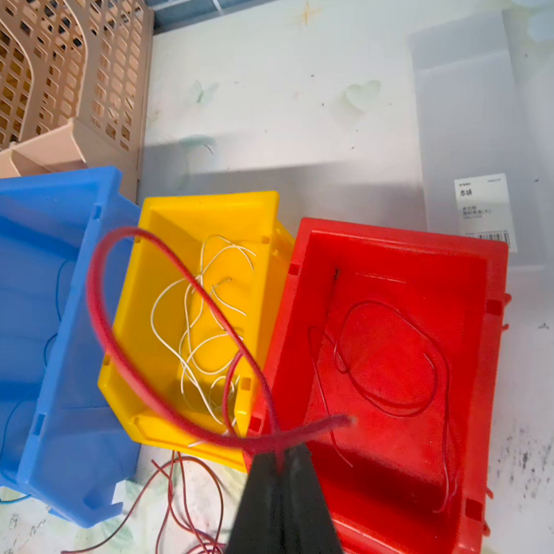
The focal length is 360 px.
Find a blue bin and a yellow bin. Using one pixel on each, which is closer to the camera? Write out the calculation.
Blue bin: at (44, 219), depth ≈ 35.3 cm
Yellow bin: at (230, 226), depth ≈ 30.1 cm
Comparison: 30.1 < 35.3
Answer: yellow bin
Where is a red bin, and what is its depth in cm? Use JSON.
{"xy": [388, 326], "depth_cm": 27.1}
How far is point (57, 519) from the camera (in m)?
0.323
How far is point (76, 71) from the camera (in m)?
0.468
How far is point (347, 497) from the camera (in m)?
0.230
